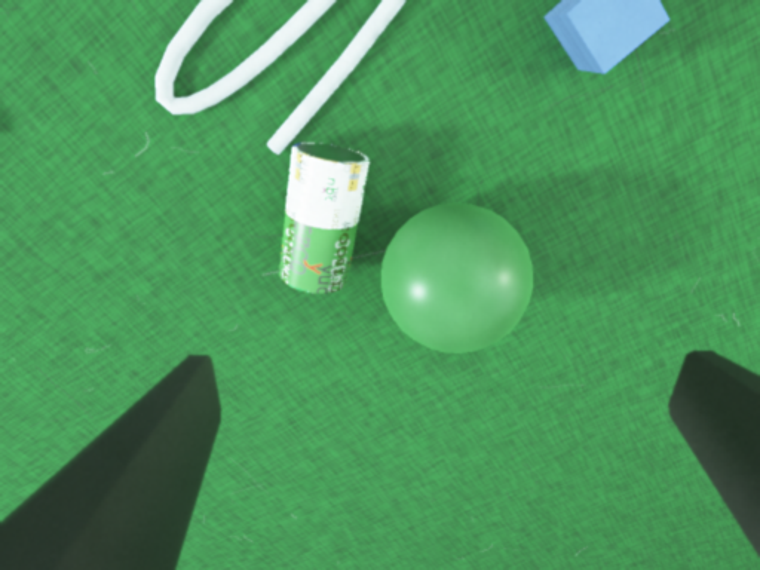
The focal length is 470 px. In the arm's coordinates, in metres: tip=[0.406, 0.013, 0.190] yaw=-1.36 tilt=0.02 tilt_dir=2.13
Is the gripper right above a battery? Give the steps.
Battery: pixel (321, 215)
Spot straight below the gripper: (407, 179)
Error right in the image ≈ -0.038 m
Error up in the image ≈ -0.007 m
Image right, in the arm's axes = (cos(yaw), sin(yaw)) = (cos(-1.36), sin(-1.36)) = (0.209, -0.978)
Image up, in the arm's axes = (-sin(yaw), cos(yaw)) = (0.978, 0.209)
Move = error right × image right + error up × image up = -0.038 × (0.209, -0.978) + (-0.007) × (0.978, 0.209) = (-0.015, 0.036) m
Target = tip + move = (0.406, 0.013) + (-0.015, 0.036) = (0.391, 0.049) m
Distance to move = √((-0.015)² + 0.036²) = 0.039 m
Lined up (within 0.02 m)? 0.039 ≥ 0.02, so no
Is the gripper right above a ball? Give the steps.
Ball: pixel (456, 278)
Spot straight below the gripper: (407, 179)
Error right in the image ≈ 0.015 m
Error up in the image ≈ -0.022 m
Image right, in the arm's axes = (cos(yaw), sin(yaw)) = (cos(-1.36), sin(-1.36)) = (0.209, -0.978)
Image up, in the arm's axes = (-sin(yaw), cos(yaw)) = (0.978, 0.209)
Move = error right × image right + error up × image up = 0.015 × (0.209, -0.978) + (-0.022) × (0.978, 0.209) = (-0.018, -0.019) m
Target = tip + move = (0.406, 0.013) + (-0.018, -0.019) = (0.388, -0.006) m
Distance to move = √((-0.018)² + (-0.019)²) = 0.026 m
Lined up (within 0.02 m)? 0.026 ≥ 0.02, so no
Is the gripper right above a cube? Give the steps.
Cube: pixel (604, 28)
Spot straight below the gripper: (407, 179)
Error right in the image ≈ 0.068 m
Error up in the image ≈ 0.063 m
Image right, in the arm's axes = (cos(yaw), sin(yaw)) = (cos(-1.36), sin(-1.36)) = (0.209, -0.978)
Image up, in the arm's axes = (-sin(yaw), cos(yaw)) = (0.978, 0.209)
Move = error right × image right + error up × image up = 0.068 × (0.209, -0.978) + 0.063 × (0.978, 0.209) = (0.076, -0.053) m
Target = tip + move = (0.406, 0.013) + (0.076, -0.053) = (0.482, -0.040) m
Distance to move = √(0.076² + (-0.053)²) = 0.093 m
Lined up (within 0.02 m)? 0.093 ≥ 0.02, so no
